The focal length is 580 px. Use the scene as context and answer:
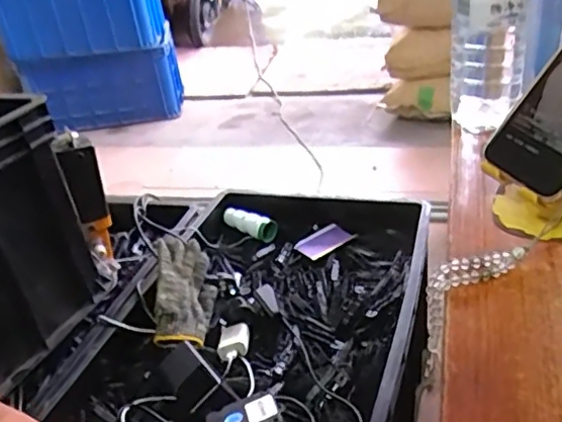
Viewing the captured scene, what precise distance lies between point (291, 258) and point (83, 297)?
1.123ft

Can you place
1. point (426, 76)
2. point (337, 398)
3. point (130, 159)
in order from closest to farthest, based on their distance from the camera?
point (337, 398)
point (426, 76)
point (130, 159)

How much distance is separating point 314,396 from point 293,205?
418 mm

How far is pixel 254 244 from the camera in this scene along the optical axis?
3.426 feet

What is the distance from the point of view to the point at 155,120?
2.34 m

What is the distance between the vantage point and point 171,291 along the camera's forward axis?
85.1 cm

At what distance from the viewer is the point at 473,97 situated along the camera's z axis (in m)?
0.56

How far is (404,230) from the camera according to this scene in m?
1.02

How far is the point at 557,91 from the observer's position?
408mm

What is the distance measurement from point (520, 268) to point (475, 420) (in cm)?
13.1

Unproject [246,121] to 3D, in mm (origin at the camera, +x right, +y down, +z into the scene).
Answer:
(-133, -345, 2265)

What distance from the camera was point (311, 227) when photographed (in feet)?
3.54

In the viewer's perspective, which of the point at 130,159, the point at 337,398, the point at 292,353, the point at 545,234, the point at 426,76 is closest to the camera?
the point at 545,234

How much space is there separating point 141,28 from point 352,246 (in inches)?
62.84

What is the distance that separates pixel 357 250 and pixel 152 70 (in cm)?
158.5

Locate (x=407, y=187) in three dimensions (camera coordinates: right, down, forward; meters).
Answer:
(0.368, -0.067, 1.658)

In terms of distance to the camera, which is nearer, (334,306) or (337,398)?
(337,398)

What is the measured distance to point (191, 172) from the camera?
212.4cm

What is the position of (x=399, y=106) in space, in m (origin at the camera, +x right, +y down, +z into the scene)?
(0.427, -0.373, 2.054)

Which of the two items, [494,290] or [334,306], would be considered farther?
[334,306]

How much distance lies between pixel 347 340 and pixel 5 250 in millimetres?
458

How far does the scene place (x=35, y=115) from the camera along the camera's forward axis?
0.77 m

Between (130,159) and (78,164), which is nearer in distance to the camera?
(78,164)
